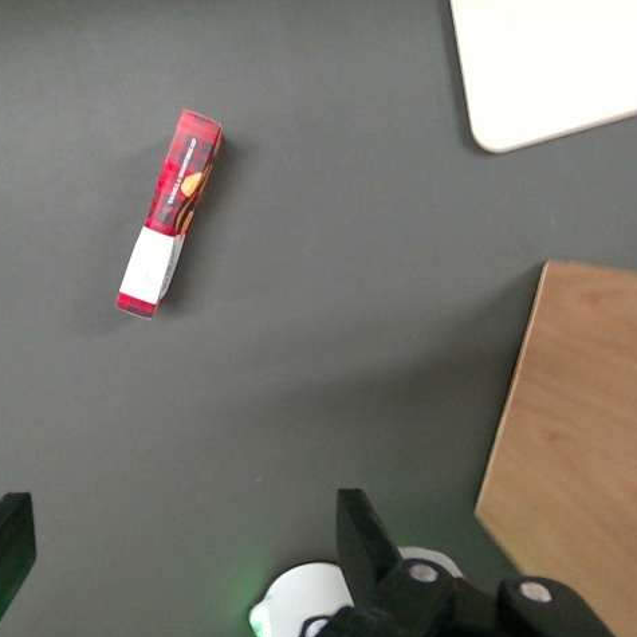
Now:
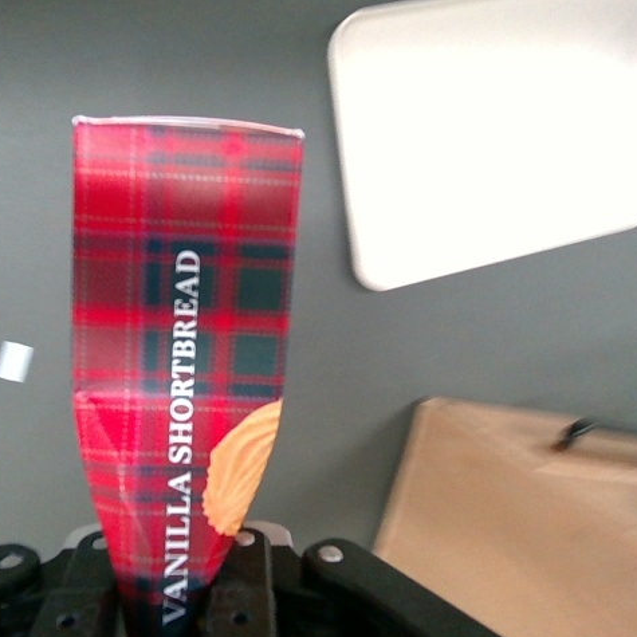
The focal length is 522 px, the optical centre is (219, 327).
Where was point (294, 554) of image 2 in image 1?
on the gripper
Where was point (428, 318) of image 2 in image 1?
[547, 184]
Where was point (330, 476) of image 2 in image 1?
[452, 341]
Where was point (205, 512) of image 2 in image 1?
moved
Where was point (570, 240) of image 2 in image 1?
out of view
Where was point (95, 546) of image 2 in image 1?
on the gripper
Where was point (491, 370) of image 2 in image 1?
[620, 238]
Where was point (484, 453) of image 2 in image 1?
[606, 289]
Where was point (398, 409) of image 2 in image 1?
[519, 276]
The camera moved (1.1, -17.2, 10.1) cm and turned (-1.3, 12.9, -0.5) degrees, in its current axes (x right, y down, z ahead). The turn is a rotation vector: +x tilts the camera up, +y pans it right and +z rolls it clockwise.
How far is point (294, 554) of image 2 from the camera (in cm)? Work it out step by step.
Same point in image 1: it moves with the camera, so can't triangulate
Depth: about 11.9 cm
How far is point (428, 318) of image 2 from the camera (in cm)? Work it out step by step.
Same point in image 1: (547, 184)
Lens distortion: small
Corrected for the turn = (547, 184) rotated by (1.3, -12.9, 0.5) degrees = (404, 189)
Shift in y = 189 - 318 = -129 px
Pixels from centre = 189 - 327 = -138 px
Depth = (focal length * move down - pixels from centre * move ahead) / shift = (522 * (-17.2) - (-138) * 10.1) / (-129) = (-8978.4 - (-1393.8)) / (-129) = -7584.6 / (-129) = 58.8 cm
